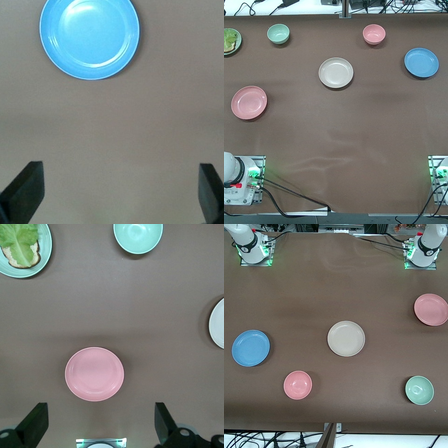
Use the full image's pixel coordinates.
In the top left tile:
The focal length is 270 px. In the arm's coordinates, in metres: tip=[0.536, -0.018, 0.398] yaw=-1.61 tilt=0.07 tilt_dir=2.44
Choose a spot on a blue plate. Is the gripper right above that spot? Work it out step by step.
Blue plate: at (89, 29)
Spot straight below the gripper: (142, 68)
Error right in the image ≈ -0.107 m
Error up in the image ≈ 0.083 m
Image right, in the arm's axes = (cos(yaw), sin(yaw)) = (cos(-1.61), sin(-1.61)) = (-0.039, -0.999)
Image up, in the arm's axes = (-sin(yaw), cos(yaw)) = (0.999, -0.039)
Move = error right × image right + error up × image up = -0.107 × (-0.039, -0.999) + 0.083 × (0.999, -0.039) = (0.087, 0.104) m
Target = tip + move = (0.536, -0.018) + (0.087, 0.104) = (0.623, 0.086) m
Length of the move = √(0.087² + 0.104²) = 0.136 m
Lined up (within 0.02 m)? 0.136 ≥ 0.02, so no
